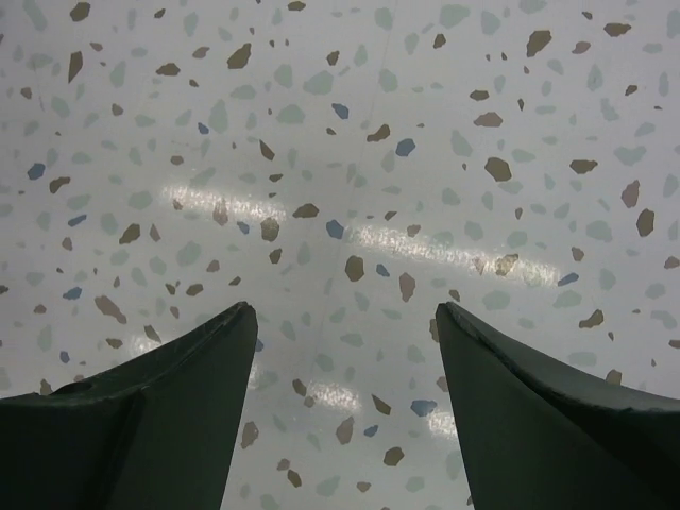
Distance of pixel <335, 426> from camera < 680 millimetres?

Yep

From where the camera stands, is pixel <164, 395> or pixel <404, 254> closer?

Pixel <164, 395>

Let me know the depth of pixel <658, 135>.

305 millimetres

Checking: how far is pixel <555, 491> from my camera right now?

69 millimetres

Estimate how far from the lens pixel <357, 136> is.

318 millimetres

